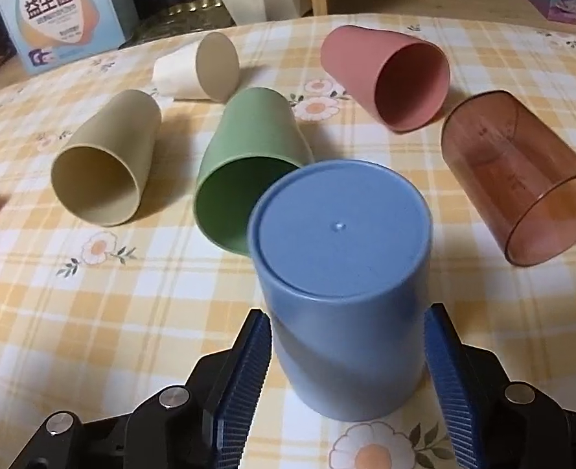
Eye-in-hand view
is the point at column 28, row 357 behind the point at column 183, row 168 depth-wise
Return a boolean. false
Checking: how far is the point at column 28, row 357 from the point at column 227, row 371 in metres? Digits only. 0.215
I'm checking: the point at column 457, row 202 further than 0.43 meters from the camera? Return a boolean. false
